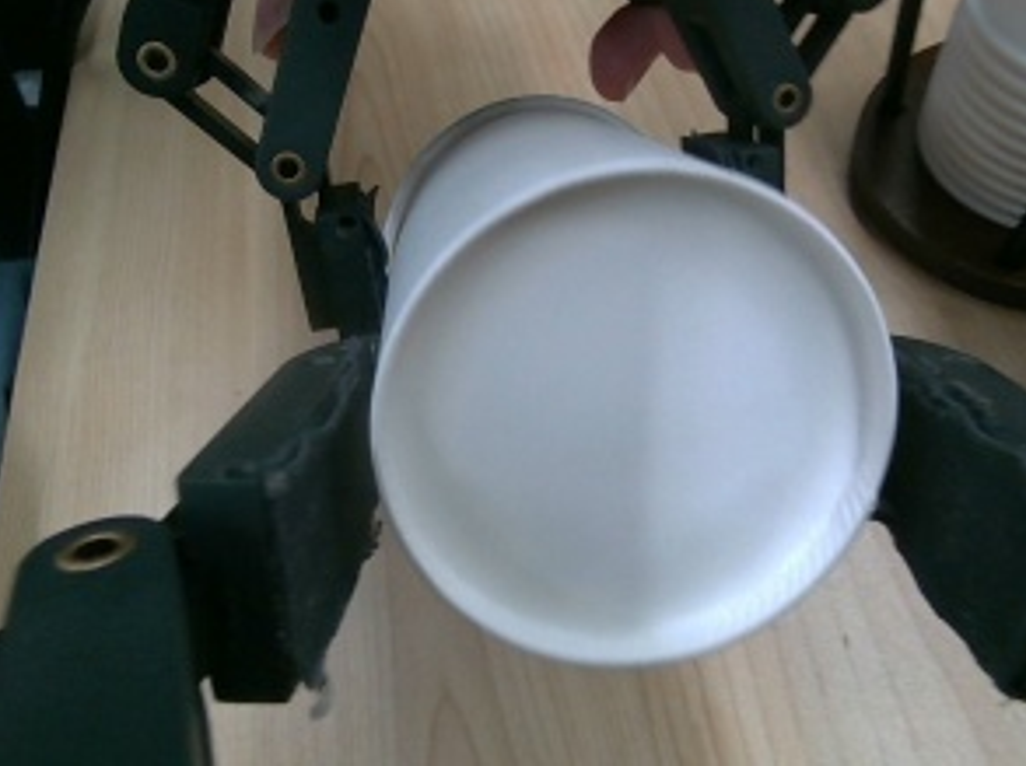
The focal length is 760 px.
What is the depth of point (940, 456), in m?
0.080
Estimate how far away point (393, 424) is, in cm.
7.5
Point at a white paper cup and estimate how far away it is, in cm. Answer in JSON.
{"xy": [632, 389], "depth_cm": 7.7}
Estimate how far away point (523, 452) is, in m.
0.078
